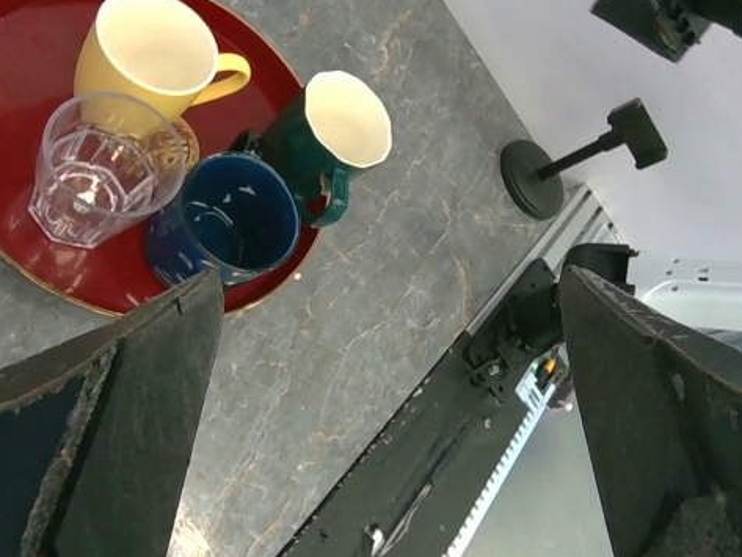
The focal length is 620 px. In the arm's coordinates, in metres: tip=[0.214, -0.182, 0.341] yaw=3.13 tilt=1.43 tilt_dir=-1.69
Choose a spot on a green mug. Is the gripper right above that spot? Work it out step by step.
Green mug: at (330, 134)
Spot straight below the gripper: (74, 441)
Error right in the image ≈ 0.107 m
Error up in the image ≈ 0.217 m
Image right, in the arm's axes = (cos(yaw), sin(yaw)) = (cos(3.13), sin(3.13)) = (-1.000, 0.012)
Image up, in the arm's axes = (-sin(yaw), cos(yaw)) = (-0.012, -1.000)
Move = error right * image right + error up * image up = 0.107 * (-1.000, 0.012) + 0.217 * (-0.012, -1.000) = (-0.110, -0.216) m
Target = tip + move = (0.214, -0.182) + (-0.110, -0.216) = (0.104, -0.398) m
Distance to move = sqrt((-0.110)^2 + (-0.216)^2) = 0.242 m
Lined up (within 0.02 m)? 0.242 >= 0.02, so no
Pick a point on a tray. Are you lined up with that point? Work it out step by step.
Tray: at (2, 77)
Spot straight below the gripper: (74, 441)
Error right in the image ≈ -0.106 m
Error up in the image ≈ 0.232 m
Image right, in the arm's axes = (cos(yaw), sin(yaw)) = (cos(3.13), sin(3.13)) = (-1.000, 0.012)
Image up, in the arm's axes = (-sin(yaw), cos(yaw)) = (-0.012, -1.000)
Move = error right * image right + error up * image up = -0.106 * (-1.000, 0.012) + 0.232 * (-0.012, -1.000) = (0.103, -0.233) m
Target = tip + move = (0.214, -0.182) + (0.103, -0.233) = (0.317, -0.415) m
Distance to move = sqrt(0.103^2 + (-0.233)^2) = 0.255 m
Lined up (within 0.02 m)? 0.255 >= 0.02, so no
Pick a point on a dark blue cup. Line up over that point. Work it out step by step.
Dark blue cup: at (232, 220)
Spot straight below the gripper: (74, 441)
Error right in the image ≈ 0.075 m
Error up in the image ≈ 0.172 m
Image right, in the arm's axes = (cos(yaw), sin(yaw)) = (cos(3.13), sin(3.13)) = (-1.000, 0.012)
Image up, in the arm's axes = (-sin(yaw), cos(yaw)) = (-0.012, -1.000)
Move = error right * image right + error up * image up = 0.075 * (-1.000, 0.012) + 0.172 * (-0.012, -1.000) = (-0.077, -0.171) m
Target = tip + move = (0.214, -0.182) + (-0.077, -0.171) = (0.137, -0.353) m
Distance to move = sqrt((-0.077)^2 + (-0.171)^2) = 0.188 m
Lined up already (within 0.02 m)? 0.188 >= 0.02, so no
